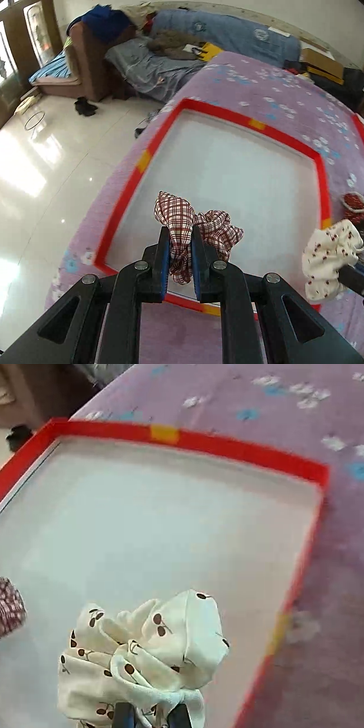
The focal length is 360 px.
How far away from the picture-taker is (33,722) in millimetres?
185

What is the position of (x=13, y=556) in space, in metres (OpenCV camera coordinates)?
(-0.133, 0.004, 0.265)

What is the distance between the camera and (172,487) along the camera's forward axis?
27.8 cm

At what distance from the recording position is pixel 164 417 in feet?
1.171

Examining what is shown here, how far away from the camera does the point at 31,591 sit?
24.2cm

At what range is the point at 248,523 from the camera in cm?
24.7

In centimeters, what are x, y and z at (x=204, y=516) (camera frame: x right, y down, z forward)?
(1.6, -2.1, 25.6)

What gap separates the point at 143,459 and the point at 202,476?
0.057m

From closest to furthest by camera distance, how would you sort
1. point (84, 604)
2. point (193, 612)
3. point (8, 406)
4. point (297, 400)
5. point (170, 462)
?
point (193, 612) → point (84, 604) → point (170, 462) → point (297, 400) → point (8, 406)

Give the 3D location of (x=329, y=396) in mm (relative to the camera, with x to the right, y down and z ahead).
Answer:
(159, -167, 345)

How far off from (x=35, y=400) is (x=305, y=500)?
1.755 m

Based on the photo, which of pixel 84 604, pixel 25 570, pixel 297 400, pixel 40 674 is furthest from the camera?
pixel 297 400

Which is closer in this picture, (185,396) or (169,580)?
(169,580)

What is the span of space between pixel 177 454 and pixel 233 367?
193 millimetres

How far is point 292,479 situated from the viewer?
0.263 metres

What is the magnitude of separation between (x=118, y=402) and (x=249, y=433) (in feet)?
0.529

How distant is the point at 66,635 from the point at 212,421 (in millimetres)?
240

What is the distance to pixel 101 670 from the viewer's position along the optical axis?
11.8 cm

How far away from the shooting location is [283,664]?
19.2cm

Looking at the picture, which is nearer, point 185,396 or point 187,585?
point 187,585

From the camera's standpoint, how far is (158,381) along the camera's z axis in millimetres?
407

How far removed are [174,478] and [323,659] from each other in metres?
0.172
